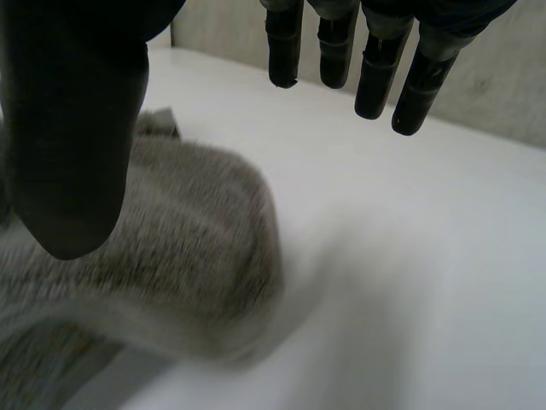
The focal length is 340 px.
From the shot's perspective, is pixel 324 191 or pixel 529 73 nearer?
pixel 324 191

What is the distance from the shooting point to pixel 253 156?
471mm

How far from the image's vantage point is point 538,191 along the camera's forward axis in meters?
0.428

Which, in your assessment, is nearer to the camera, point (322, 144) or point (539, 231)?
point (539, 231)

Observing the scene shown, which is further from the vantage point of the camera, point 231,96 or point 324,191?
point 231,96

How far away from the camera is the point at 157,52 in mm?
882

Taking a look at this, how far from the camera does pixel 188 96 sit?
64.4cm

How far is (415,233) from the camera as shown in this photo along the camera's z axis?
1.073ft

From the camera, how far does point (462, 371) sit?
205mm

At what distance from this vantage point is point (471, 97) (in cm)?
58.5

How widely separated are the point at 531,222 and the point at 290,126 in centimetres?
35.1

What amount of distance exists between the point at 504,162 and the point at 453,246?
0.279 metres

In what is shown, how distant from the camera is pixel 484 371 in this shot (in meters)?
0.205

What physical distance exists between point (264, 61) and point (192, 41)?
0.248 metres

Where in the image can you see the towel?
[188, 231]

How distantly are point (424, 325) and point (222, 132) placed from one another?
0.409m

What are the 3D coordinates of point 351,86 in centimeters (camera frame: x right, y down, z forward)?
(17.1, -24.0, 69.9)

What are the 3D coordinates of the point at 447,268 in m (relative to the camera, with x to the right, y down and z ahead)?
(0.151, 0.056, 0.283)
